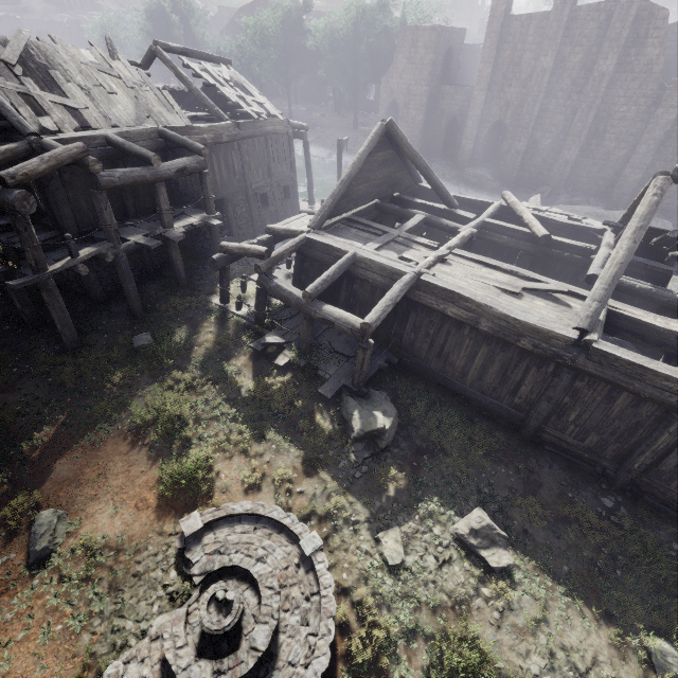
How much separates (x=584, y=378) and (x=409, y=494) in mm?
5376

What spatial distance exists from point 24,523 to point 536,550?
11862 millimetres

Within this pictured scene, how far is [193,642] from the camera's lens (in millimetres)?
6020

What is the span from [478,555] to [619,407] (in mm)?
5031

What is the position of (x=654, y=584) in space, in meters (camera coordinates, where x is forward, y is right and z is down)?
(7.35, 6.83, 5.32)

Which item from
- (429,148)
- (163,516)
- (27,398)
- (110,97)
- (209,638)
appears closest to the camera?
(209,638)

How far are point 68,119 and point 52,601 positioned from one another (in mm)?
15118

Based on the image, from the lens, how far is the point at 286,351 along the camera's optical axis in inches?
475

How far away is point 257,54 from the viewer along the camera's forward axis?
1855 inches

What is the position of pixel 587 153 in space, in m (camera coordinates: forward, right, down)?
(28.53, 20.91, -15.65)

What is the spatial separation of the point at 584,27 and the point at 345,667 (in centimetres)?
3945

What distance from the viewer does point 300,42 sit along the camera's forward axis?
136ft

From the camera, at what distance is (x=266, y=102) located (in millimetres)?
20734

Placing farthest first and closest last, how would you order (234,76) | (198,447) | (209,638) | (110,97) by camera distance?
(234,76)
(110,97)
(198,447)
(209,638)

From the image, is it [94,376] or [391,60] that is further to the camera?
[391,60]

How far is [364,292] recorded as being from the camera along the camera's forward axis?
11789mm

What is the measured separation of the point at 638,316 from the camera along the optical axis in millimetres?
9320

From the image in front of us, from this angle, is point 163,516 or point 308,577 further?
point 163,516

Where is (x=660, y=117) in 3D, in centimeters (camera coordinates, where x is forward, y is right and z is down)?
(2459, 2333, -1610)

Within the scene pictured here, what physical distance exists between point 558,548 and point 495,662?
3.02 m

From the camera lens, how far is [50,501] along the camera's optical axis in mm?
8117

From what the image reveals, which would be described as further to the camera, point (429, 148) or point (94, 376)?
point (429, 148)

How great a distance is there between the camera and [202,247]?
17.9 metres
